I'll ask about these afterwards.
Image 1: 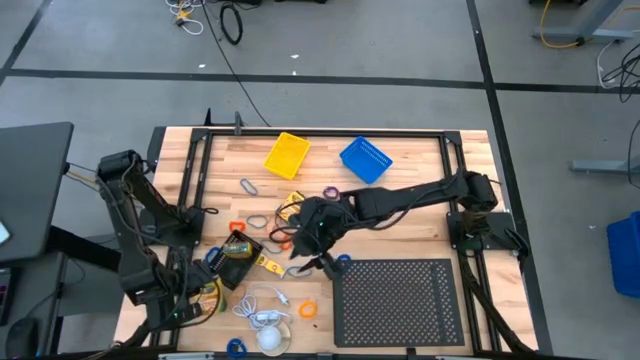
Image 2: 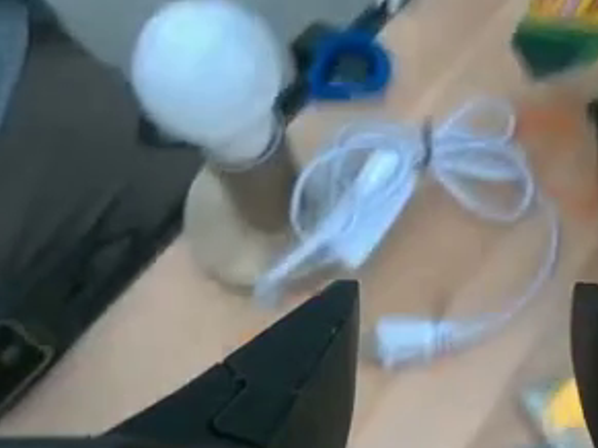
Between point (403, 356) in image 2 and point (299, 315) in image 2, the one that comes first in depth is point (299, 315) in image 2.
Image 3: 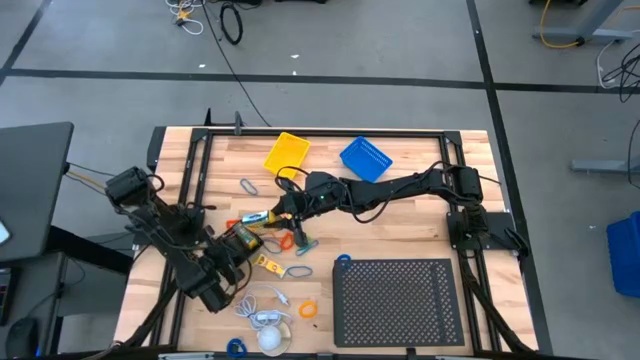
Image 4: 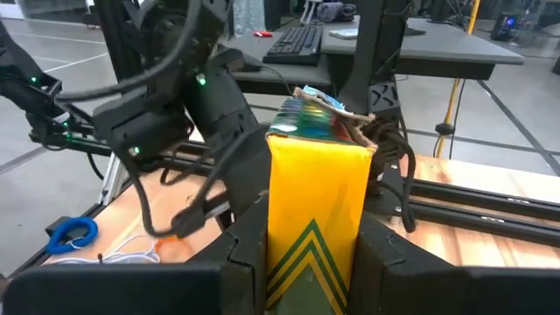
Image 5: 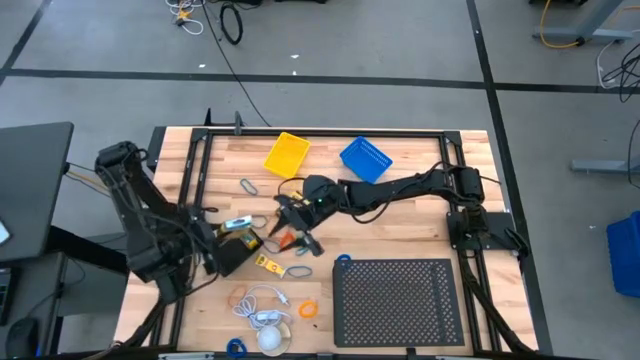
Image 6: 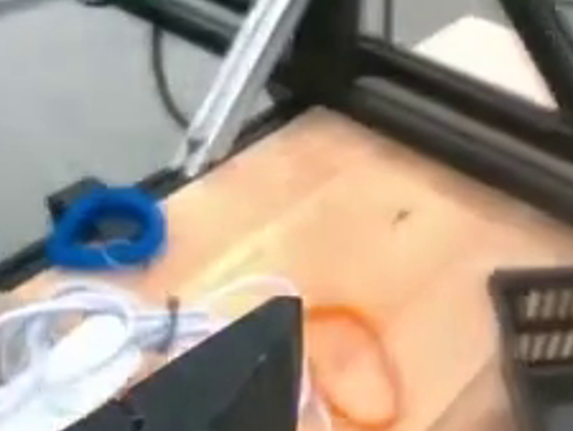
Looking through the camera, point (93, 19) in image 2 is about 178 cm away.
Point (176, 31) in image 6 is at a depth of 60 cm.
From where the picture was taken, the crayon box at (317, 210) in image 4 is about 7 cm away.
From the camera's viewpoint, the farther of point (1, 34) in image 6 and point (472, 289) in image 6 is point (1, 34) in image 6.
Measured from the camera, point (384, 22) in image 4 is 30 cm away.
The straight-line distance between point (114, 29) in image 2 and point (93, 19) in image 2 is 7 cm.
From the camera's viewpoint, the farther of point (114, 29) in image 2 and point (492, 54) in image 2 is point (114, 29) in image 2.
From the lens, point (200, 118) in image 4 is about 26 cm away.
